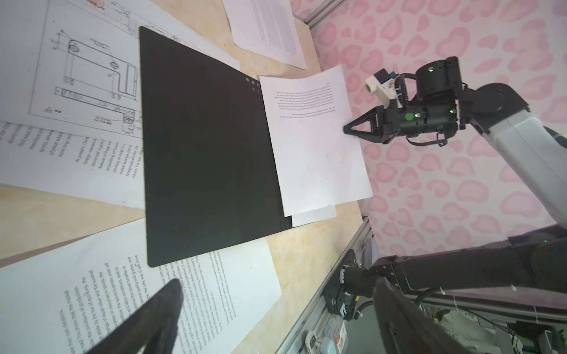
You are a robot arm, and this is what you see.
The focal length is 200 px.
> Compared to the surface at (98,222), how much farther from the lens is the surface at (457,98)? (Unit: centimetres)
15.0
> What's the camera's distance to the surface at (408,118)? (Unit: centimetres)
39.2
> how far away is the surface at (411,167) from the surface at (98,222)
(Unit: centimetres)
79.1
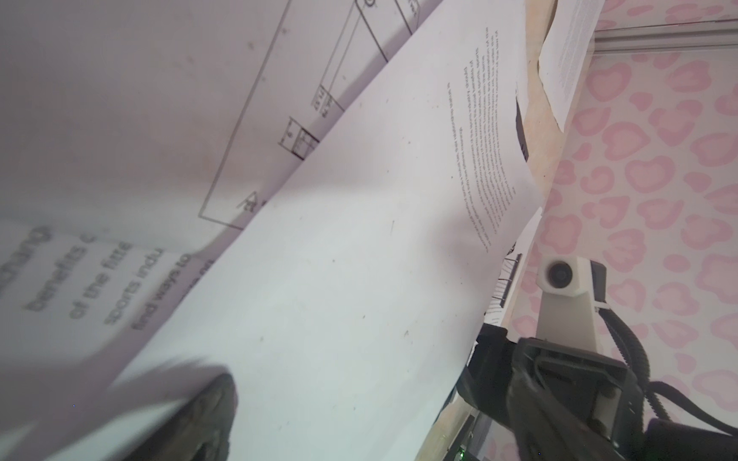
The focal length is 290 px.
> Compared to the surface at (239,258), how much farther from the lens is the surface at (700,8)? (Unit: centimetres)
37.6
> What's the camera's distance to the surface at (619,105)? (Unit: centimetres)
58.9
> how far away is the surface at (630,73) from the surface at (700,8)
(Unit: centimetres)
12.1
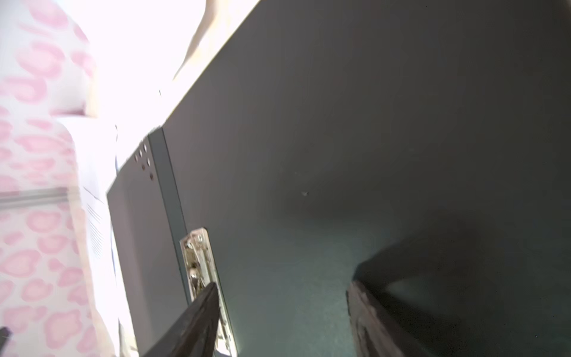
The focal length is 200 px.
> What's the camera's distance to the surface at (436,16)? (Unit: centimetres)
6.6
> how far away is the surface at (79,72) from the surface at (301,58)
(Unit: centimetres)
48.9
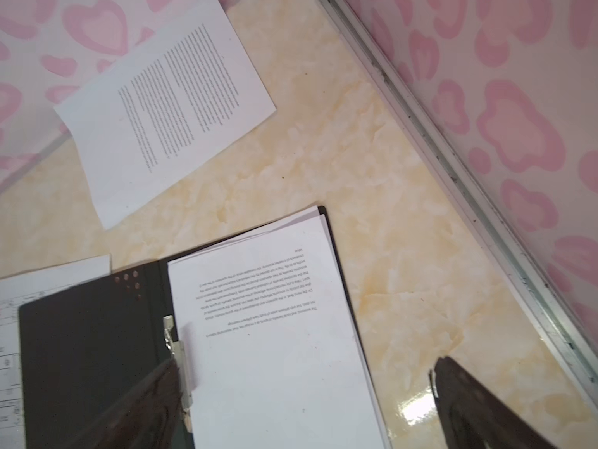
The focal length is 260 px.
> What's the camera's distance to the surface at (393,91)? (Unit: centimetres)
31.3
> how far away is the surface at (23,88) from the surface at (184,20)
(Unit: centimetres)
23.6
